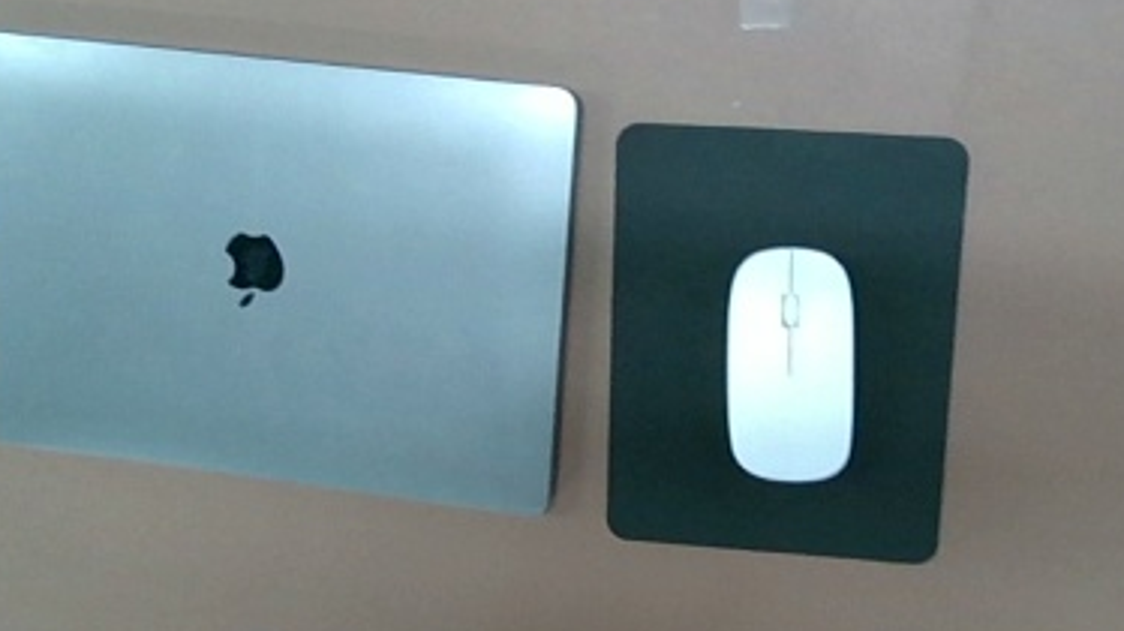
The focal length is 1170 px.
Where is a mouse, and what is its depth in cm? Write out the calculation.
Location: (791, 301)
Opposite edges: (791, 247), (791, 482)
Span in the image = 482 - 247 = 235 px
Actual span ~ 11.3 cm
Depth = focal length * actual span / span in the image = 1170 * 11.3 / 235 = 56.3 cm
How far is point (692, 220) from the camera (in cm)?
55.2
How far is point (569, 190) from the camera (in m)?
0.548
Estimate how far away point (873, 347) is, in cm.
55.3
